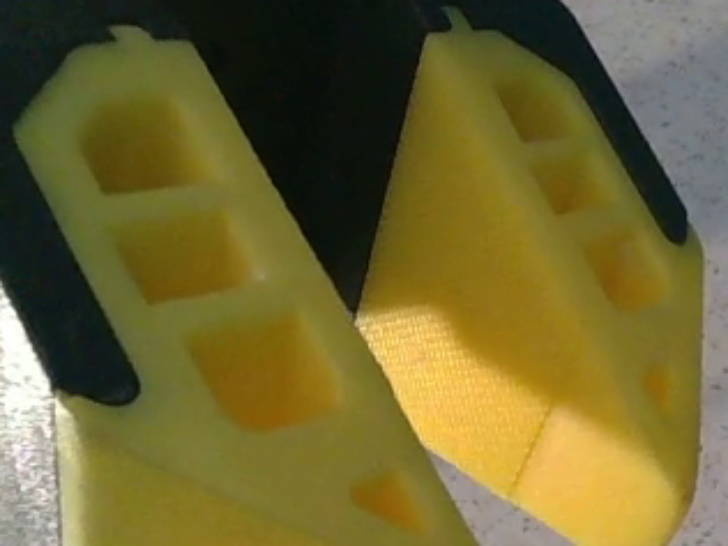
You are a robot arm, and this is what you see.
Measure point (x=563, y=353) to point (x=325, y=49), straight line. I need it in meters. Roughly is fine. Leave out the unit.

0.06

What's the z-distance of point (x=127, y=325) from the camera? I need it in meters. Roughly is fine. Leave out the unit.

0.07

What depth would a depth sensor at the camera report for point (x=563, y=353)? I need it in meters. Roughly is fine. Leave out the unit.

0.10

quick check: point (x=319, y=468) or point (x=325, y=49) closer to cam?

point (x=319, y=468)

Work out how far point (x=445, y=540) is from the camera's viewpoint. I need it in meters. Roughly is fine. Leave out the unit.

0.07

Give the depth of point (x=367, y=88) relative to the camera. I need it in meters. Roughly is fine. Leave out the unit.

0.12

